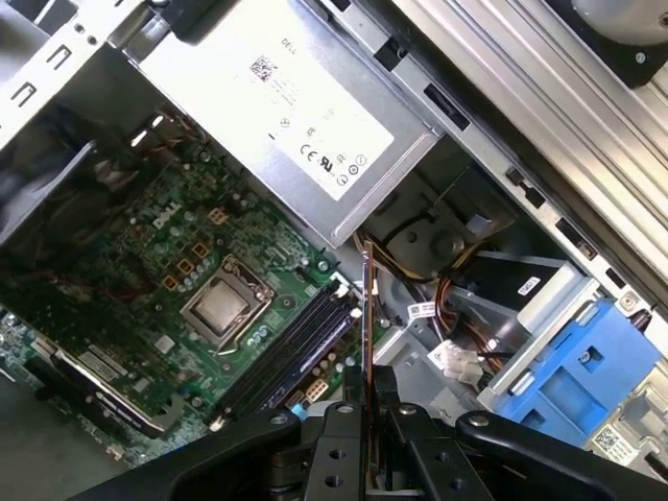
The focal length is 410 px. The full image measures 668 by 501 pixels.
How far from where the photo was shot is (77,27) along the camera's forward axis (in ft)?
0.580

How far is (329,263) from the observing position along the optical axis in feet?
1.146

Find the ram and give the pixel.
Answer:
(368, 314)

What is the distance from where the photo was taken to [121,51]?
0.193m

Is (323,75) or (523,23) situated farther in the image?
(523,23)

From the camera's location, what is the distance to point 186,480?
82 mm

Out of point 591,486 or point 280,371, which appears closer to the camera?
point 591,486

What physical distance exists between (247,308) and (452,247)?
0.610ft

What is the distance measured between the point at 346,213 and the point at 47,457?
11.67 inches

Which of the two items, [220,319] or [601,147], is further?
[601,147]

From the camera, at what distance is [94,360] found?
11.04 inches

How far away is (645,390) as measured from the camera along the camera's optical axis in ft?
0.715

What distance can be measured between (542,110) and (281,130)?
27.5 cm

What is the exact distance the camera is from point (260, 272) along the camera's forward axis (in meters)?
0.346

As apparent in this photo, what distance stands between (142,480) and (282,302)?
10.60 inches

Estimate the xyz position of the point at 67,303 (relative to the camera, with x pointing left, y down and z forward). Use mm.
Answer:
(204, 37, 312)

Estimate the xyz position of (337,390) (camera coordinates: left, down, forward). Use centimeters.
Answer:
(-0.3, 12.1, 36.7)

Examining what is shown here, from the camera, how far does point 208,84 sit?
196 millimetres
